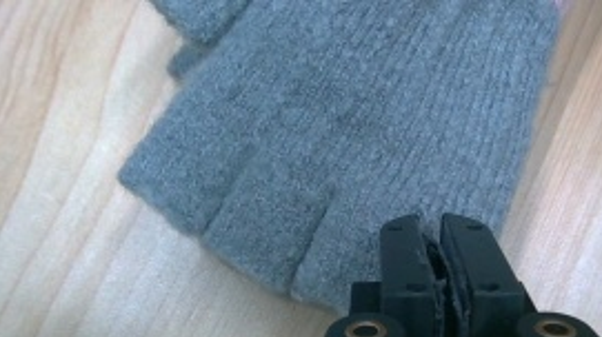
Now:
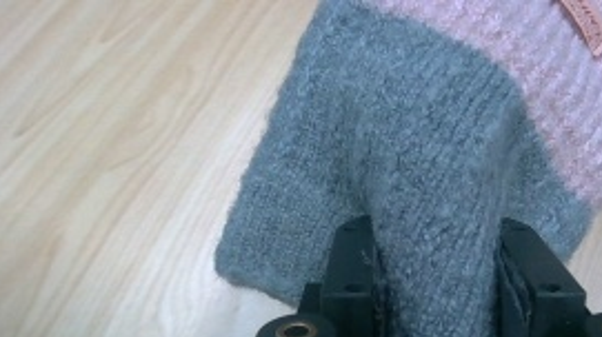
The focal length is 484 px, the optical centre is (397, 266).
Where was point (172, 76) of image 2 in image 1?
out of view
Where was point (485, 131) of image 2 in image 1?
moved
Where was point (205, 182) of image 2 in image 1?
out of view
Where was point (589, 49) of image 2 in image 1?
out of view
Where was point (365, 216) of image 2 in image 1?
moved
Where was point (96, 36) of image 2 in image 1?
out of view
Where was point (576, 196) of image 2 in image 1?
moved
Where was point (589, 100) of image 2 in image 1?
out of view
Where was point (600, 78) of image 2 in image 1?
out of view
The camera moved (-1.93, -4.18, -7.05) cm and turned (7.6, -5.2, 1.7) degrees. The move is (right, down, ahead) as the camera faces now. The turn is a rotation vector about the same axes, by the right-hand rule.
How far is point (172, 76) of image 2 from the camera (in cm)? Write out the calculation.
In image 1: out of view, so can't triangulate
Depth by eye ≈ 28.0 cm
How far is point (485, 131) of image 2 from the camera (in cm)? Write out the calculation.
In image 1: it moved, so can't triangulate
Depth by eye ≈ 9.7 cm
